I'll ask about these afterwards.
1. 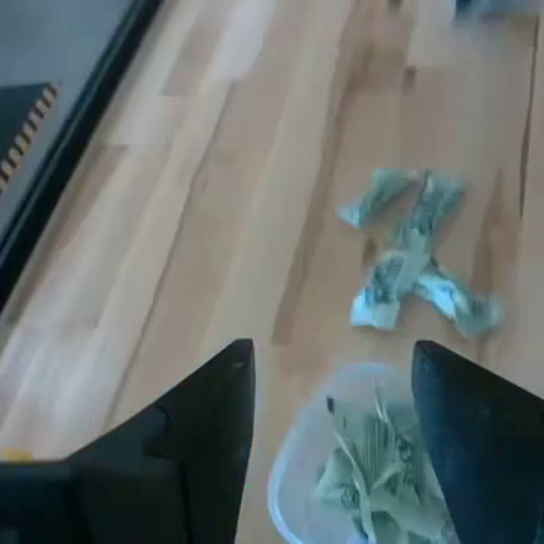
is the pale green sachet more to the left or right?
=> Right
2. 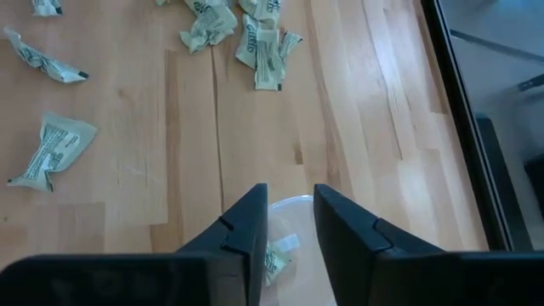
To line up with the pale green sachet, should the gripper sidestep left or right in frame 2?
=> Left
